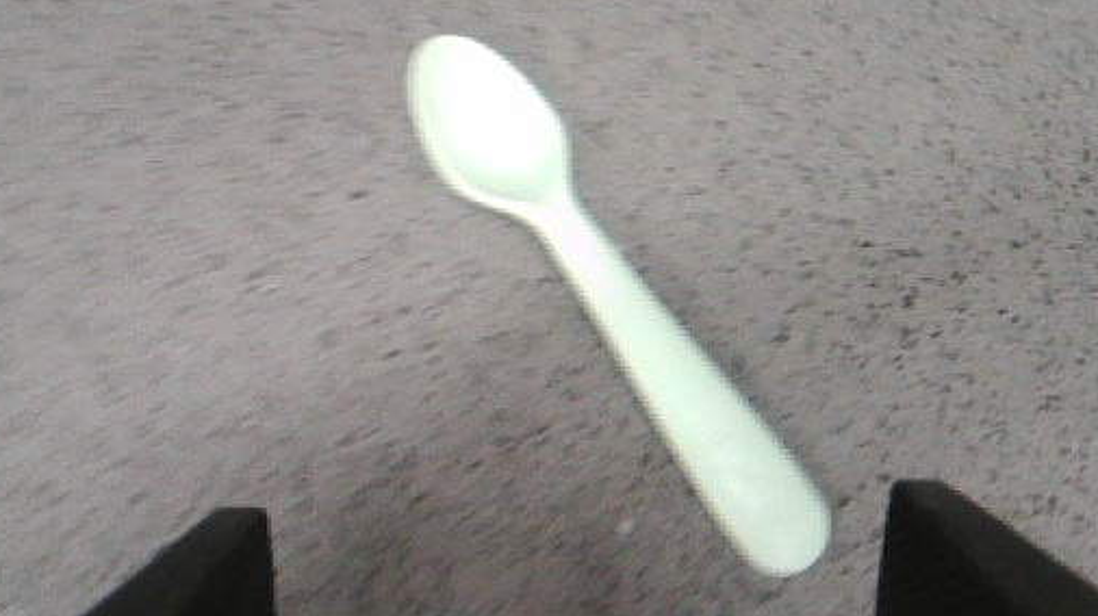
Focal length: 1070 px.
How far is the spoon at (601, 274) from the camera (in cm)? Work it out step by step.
Actual size ≈ 16.0 cm
Endpoints: (421, 46), (821, 552)
Apparent size = √((821 − 421)² + (552 − 46)²) = 645 px
Distance from the camera = focal length × actual size / apparent size = 1070 × 16.0 / 645 = 26.5 cm
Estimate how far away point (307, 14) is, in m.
0.30
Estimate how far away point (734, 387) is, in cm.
26.0
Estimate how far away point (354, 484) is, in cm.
25.5
